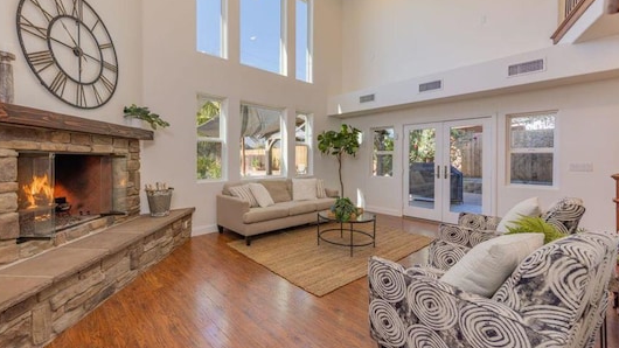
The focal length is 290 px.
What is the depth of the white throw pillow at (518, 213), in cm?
230.7
